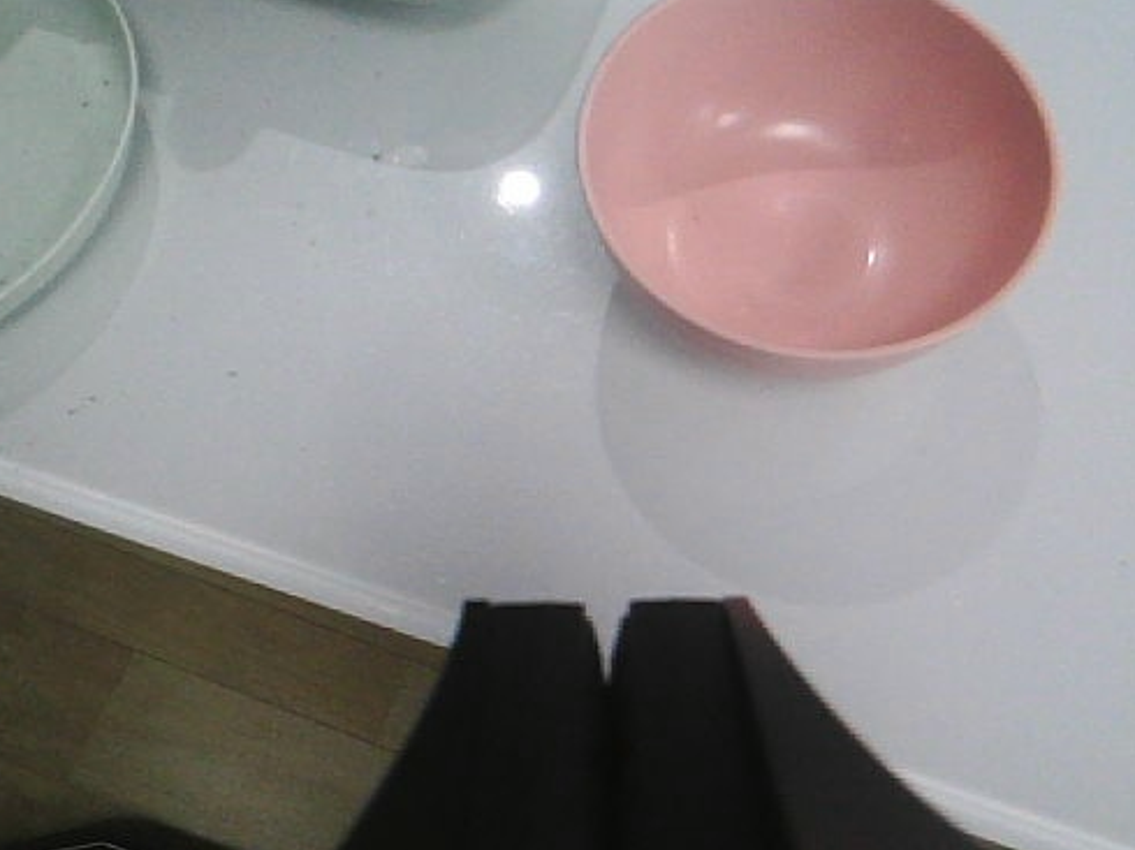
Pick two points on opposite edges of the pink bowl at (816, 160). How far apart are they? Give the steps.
Real size: about 13.3 cm
Edges: (581, 118), (1050, 203)
Apparent size = sqrt((1050 - 581)^2 + (203 - 118)^2) = 477 px
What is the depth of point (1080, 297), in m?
0.372
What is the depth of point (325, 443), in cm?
35.0
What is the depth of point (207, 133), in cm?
39.6
